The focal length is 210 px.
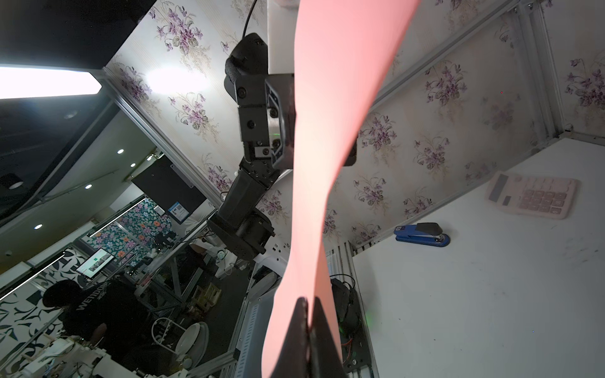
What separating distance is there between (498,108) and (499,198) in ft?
0.946

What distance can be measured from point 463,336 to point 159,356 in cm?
153.3

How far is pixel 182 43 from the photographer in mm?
609

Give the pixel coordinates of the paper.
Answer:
(327, 98)

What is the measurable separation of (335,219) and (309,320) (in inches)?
30.26

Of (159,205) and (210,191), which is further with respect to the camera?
(159,205)

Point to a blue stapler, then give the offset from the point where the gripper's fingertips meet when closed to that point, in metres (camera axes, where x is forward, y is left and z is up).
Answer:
(422, 233), offset (0.522, -0.341, -0.074)

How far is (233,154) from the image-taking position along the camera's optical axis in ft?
2.418

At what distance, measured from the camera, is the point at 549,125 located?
0.646m

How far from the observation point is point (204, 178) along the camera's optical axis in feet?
2.522

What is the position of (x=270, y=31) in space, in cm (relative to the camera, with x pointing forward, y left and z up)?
(15.8, 2.5, 10.9)

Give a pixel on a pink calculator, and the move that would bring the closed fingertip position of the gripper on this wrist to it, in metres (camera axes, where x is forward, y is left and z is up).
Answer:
(532,197), offset (0.425, -0.558, 0.029)

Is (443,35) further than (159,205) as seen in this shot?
No

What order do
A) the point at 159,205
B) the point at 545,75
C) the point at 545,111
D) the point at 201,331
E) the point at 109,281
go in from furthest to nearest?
the point at 109,281
the point at 201,331
the point at 159,205
the point at 545,111
the point at 545,75

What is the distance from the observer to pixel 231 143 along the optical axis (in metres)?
0.722

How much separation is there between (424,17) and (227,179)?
756 millimetres

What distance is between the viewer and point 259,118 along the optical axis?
0.173 metres

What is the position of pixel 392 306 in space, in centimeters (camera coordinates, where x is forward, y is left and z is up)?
(55.7, -23.1, -29.1)

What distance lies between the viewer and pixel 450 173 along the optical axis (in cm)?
74.1

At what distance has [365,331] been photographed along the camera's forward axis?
55.0 centimetres
